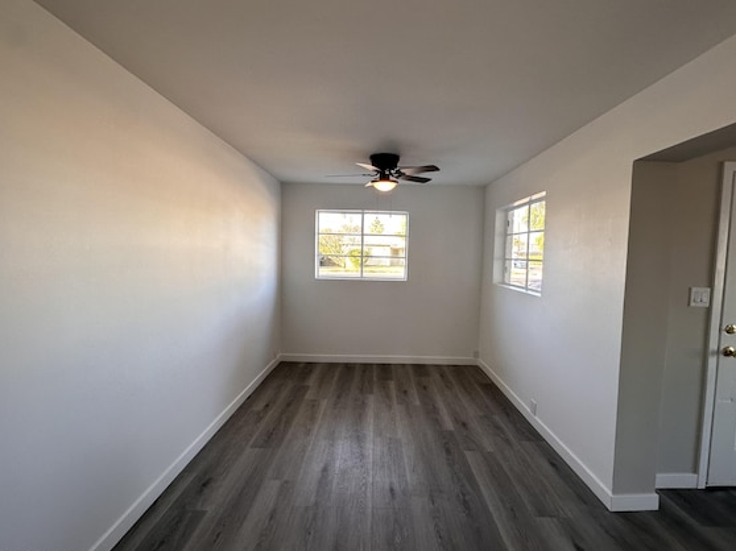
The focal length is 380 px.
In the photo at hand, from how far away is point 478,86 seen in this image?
1.99 metres

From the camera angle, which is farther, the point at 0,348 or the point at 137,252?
the point at 137,252

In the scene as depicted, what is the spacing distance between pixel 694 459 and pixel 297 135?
3609mm

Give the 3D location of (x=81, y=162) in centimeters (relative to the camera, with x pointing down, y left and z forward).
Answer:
(-50, 127, 172)

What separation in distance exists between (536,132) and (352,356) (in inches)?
142

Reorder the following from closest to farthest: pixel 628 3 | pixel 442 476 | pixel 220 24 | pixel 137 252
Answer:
pixel 628 3, pixel 220 24, pixel 137 252, pixel 442 476

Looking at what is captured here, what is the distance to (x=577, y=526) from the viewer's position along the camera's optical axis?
2117 millimetres

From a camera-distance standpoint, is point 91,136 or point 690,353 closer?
point 91,136

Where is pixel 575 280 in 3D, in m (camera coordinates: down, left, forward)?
(0.03, -1.54, 2.73)

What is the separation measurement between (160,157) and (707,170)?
3385mm

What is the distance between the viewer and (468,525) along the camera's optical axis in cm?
213

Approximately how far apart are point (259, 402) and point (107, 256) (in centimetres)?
240

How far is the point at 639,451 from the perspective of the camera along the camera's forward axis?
7.32 feet

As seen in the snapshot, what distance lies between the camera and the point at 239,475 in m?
2.61

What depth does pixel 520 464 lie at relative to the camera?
2.75 meters

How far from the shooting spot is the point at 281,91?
2142mm

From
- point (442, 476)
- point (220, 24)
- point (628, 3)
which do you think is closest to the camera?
point (628, 3)

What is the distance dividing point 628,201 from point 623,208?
63mm

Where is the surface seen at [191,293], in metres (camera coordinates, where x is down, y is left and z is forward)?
(0.13, 1.26, 2.76)

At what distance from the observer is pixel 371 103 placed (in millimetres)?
2260

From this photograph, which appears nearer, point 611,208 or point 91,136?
point 91,136

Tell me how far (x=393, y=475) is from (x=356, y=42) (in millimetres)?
2592

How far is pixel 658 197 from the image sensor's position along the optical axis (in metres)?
2.12
